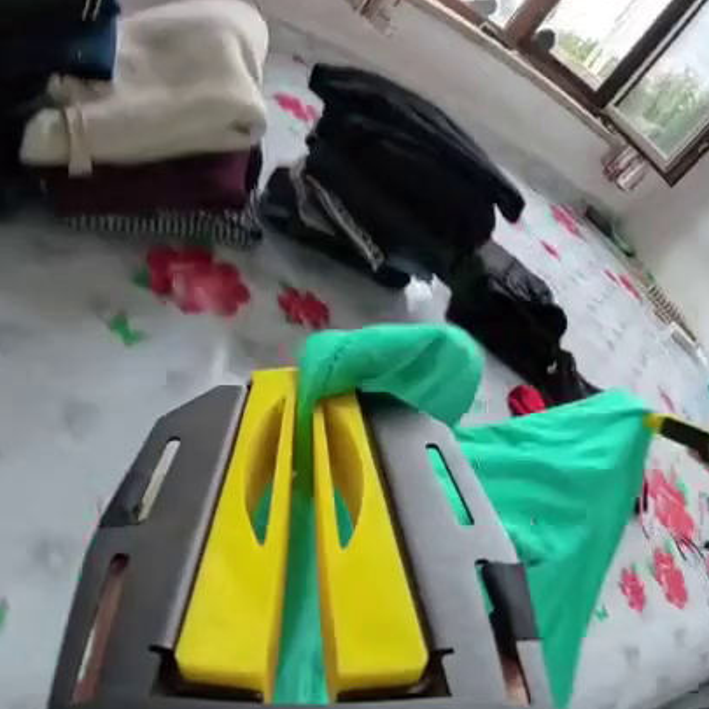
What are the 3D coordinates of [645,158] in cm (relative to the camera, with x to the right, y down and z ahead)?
(126.8, -85.0, 185.4)

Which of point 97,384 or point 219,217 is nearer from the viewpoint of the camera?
point 97,384

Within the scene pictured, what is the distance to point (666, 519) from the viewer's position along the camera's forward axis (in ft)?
2.868

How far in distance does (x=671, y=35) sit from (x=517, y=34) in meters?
0.731

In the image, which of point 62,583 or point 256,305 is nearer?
point 62,583

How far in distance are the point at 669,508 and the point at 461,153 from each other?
842 mm

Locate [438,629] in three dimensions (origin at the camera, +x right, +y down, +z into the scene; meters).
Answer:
(0.013, 0.040, 0.065)

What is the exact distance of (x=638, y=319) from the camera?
1.576 metres

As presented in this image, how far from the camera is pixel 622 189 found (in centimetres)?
207.2

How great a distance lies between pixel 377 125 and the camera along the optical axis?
632mm

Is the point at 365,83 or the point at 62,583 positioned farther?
the point at 365,83

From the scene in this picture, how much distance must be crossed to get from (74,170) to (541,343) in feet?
2.621

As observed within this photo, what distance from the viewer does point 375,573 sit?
0.074 m

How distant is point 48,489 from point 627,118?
8.339 ft

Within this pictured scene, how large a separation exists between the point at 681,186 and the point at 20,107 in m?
2.442

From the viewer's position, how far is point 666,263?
1998 millimetres

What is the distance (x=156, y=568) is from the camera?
6.9cm

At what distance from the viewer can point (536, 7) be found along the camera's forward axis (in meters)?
1.717

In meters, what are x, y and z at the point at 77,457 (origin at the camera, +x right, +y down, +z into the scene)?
(-0.256, 0.095, 0.406)

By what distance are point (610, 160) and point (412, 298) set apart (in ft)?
5.917

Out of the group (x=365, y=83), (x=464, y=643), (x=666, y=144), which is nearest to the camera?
(x=464, y=643)

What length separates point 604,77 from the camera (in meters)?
1.924

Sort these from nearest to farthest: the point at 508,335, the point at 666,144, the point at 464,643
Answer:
the point at 464,643, the point at 508,335, the point at 666,144
